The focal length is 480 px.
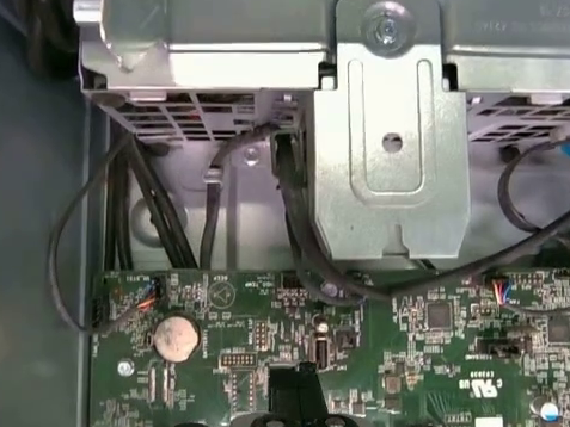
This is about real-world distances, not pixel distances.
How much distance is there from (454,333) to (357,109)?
13.4cm

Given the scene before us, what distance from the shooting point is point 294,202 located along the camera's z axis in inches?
6.12

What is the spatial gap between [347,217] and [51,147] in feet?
0.39

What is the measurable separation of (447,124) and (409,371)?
0.13 metres

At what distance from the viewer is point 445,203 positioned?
147 mm

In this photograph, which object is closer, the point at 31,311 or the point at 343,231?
the point at 343,231

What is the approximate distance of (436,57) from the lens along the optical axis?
14.9cm

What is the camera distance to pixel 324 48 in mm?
149

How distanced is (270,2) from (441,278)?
143 millimetres

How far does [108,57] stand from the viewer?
0.471ft

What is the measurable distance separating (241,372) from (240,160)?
0.335 feet

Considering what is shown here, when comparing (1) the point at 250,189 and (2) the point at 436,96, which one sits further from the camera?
(1) the point at 250,189

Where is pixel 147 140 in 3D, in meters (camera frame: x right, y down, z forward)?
(-0.066, -0.035, 0.224)

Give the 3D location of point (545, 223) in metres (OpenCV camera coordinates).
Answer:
(0.134, 0.005, 0.247)

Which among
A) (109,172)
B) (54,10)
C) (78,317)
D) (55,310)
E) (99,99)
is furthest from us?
(109,172)

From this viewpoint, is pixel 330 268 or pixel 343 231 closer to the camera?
pixel 343 231

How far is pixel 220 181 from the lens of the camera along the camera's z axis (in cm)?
23.6

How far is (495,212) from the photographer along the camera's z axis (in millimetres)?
246

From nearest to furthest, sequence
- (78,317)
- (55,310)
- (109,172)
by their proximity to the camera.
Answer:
1. (55,310)
2. (78,317)
3. (109,172)

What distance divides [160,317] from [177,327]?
0.01m

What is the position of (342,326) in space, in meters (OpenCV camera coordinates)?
(0.027, 0.053, 0.225)

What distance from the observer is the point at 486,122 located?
19.6 centimetres

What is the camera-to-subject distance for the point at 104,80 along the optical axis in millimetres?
148
